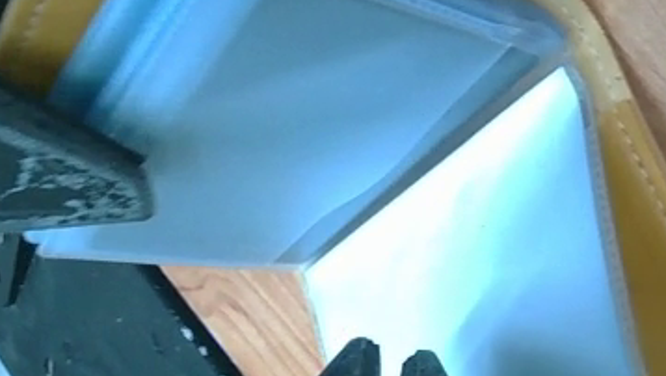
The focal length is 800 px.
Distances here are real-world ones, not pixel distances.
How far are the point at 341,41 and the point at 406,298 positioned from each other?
2.41 inches

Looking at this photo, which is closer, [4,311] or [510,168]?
[510,168]

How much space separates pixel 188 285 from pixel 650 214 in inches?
6.07

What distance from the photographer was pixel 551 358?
0.437 ft

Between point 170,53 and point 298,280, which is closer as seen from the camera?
point 170,53

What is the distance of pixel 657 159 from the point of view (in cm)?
13.3

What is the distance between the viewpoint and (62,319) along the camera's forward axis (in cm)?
31.0

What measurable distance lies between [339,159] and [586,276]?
1.97 inches

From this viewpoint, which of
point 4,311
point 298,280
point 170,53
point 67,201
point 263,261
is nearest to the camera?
point 170,53

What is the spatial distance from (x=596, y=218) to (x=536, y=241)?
0.040 ft

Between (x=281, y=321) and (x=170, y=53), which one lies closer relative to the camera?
(x=170, y=53)

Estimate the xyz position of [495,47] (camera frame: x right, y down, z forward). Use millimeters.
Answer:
(27, -23, 130)

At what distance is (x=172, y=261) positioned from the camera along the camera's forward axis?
17.0 cm

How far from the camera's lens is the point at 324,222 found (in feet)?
0.56

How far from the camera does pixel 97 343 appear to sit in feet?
0.97

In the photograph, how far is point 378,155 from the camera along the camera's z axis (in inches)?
5.96

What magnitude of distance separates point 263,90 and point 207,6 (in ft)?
0.07

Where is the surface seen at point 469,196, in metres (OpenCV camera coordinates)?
(0.026, 0.002, 0.149)

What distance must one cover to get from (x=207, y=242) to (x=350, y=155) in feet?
0.12

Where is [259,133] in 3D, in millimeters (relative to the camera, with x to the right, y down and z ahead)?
(-12, -9, 138)

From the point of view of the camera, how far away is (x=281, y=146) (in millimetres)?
142

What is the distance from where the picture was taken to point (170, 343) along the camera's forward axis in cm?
26.3

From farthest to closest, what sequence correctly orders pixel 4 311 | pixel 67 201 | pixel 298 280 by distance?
pixel 4 311, pixel 298 280, pixel 67 201
